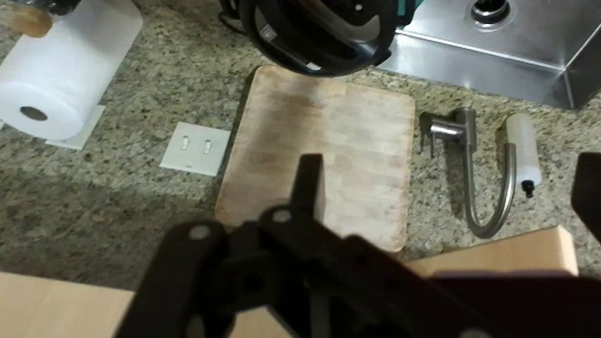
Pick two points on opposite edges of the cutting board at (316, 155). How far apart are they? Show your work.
Physical size ≈ 38.0 cm
Endpoints: (233, 142), (409, 171)
Size in pixels = √((409 − 233)² + (171 − 142)²) = 178 px
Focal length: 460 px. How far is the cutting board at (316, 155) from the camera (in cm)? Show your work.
Depth = focal length × physical size / size in pixels = 460 × 38.0 / 178 = 98.2 cm
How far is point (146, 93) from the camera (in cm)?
105.0
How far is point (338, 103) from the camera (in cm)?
106.4
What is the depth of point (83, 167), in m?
0.919
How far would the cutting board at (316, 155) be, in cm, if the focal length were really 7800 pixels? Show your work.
Depth = focal length × physical size / size in pixels = 7800 × 38.0 / 178 = 1665.2 cm
